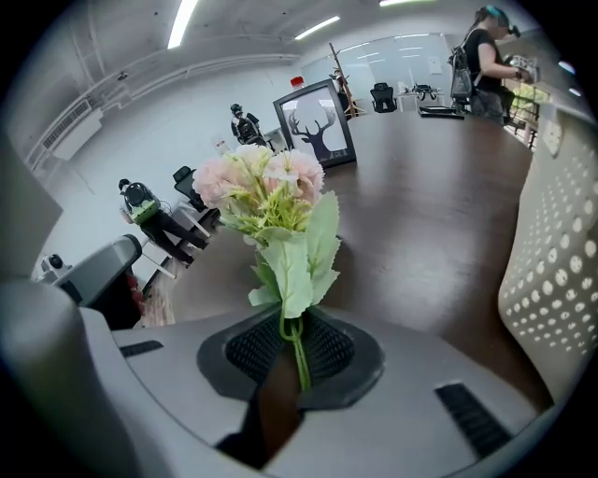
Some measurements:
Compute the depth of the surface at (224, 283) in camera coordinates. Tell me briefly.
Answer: From the viewpoint of this photo, the surface at (224, 283) is 20.7 cm away.
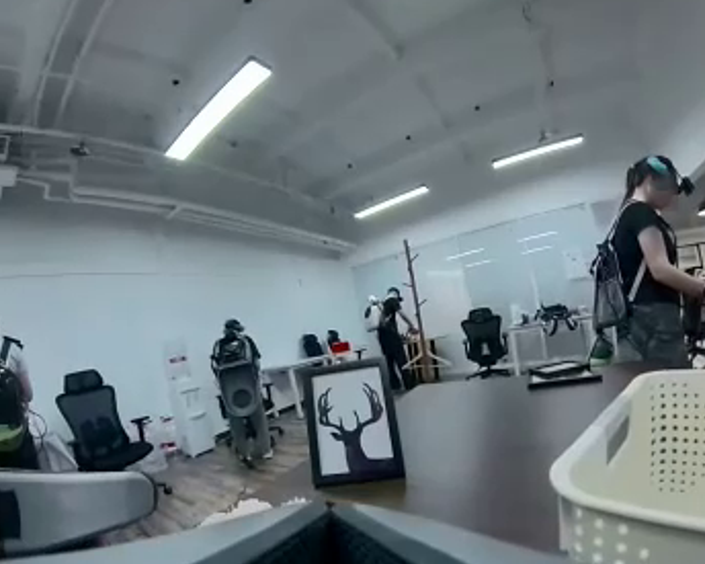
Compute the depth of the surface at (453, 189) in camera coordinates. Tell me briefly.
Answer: From the viewpoint of this photo, the surface at (453, 189) is 532.9 cm away.
